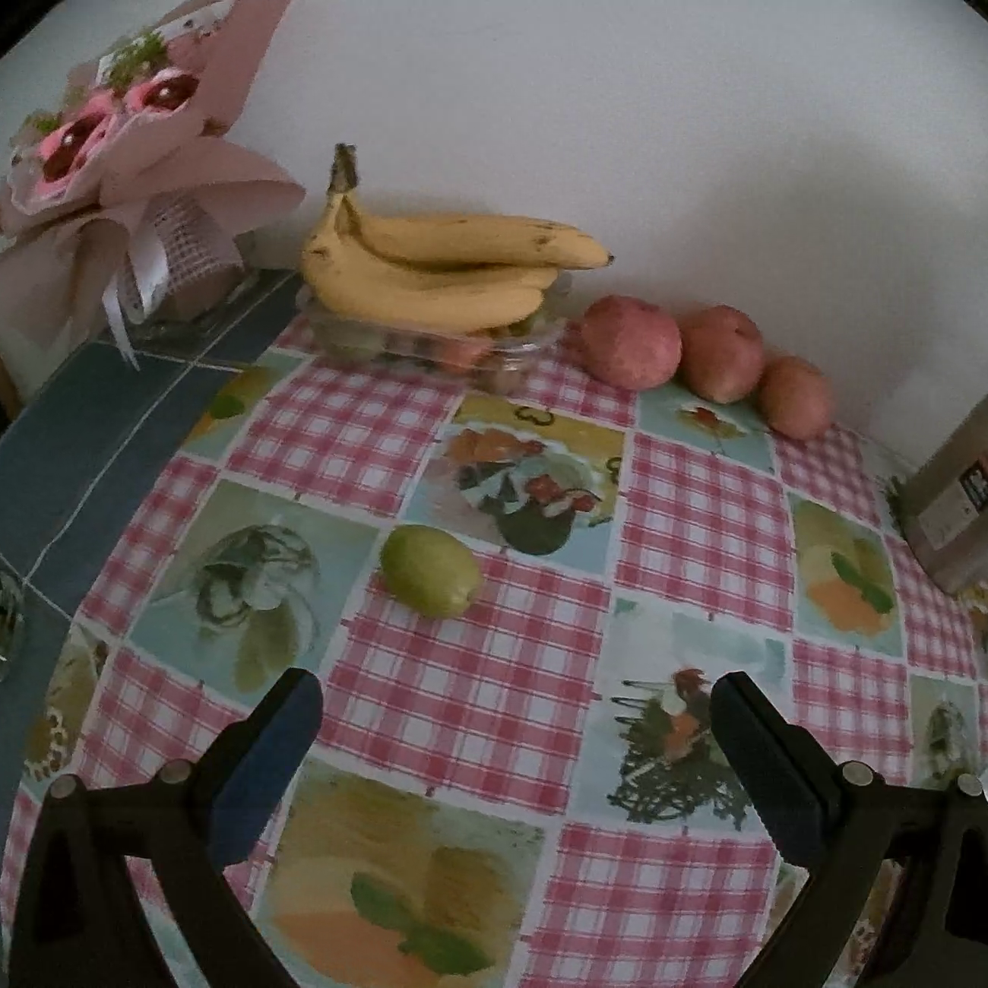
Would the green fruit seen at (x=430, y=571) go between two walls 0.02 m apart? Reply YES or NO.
NO

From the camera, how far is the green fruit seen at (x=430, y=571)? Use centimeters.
It's 20.1 cm away.

